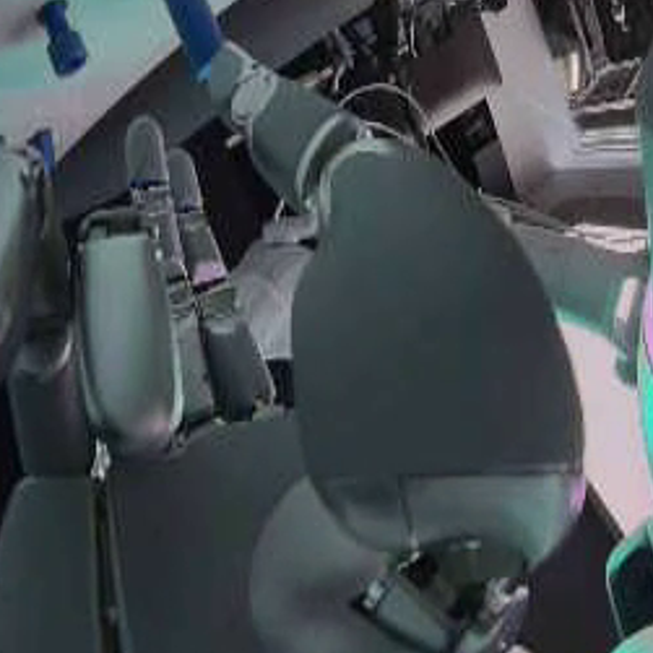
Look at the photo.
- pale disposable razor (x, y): Not visible.
